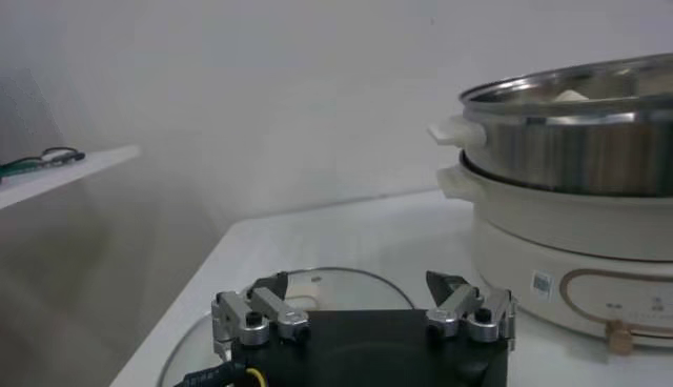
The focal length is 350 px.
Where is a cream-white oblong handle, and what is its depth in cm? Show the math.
Location: (456, 131)
Edge pixels: (428, 131), (484, 131)
Apparent size = 484 - 428 = 56 px
True size: about 6.1 cm
Depth = focal length * true size / apparent size = 350 * 6.1 / 56 = 38.1 cm
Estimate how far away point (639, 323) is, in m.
0.282
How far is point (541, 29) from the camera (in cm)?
63.0
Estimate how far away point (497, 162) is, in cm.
33.0
